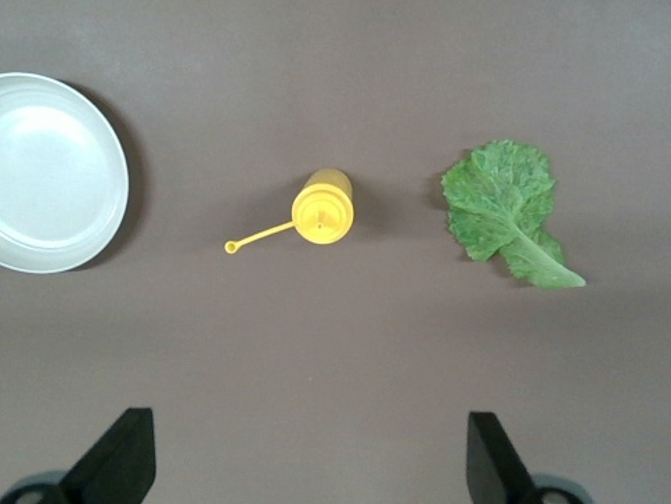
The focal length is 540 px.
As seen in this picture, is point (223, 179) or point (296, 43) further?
point (223, 179)

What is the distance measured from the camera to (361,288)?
57.4 centimetres

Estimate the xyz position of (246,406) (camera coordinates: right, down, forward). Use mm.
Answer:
(-99, 173, 612)

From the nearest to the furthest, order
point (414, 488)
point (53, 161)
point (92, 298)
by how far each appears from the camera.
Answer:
point (53, 161), point (92, 298), point (414, 488)

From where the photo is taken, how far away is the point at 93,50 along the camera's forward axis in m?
0.526

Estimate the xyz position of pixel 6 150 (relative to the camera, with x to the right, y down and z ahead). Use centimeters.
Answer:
(-33.5, -10.4, 54.6)

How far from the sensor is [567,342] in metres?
0.580

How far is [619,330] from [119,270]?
543mm

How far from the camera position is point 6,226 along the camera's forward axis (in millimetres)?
564

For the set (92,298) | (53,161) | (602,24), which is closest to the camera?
(602,24)

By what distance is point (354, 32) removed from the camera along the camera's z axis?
512 millimetres

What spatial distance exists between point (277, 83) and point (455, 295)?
0.287 meters

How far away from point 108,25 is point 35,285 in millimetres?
286

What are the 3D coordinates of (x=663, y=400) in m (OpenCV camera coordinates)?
(0.367, 0.167, 0.591)

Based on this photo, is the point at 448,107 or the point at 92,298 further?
the point at 92,298

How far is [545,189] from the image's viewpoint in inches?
20.63

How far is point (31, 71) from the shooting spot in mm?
533

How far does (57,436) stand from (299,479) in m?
0.283

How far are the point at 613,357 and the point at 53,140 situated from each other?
0.636 metres

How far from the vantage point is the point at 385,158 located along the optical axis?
21.28 inches

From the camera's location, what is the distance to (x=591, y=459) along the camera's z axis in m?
0.611

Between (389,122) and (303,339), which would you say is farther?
(303,339)

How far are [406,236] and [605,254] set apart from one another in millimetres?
212
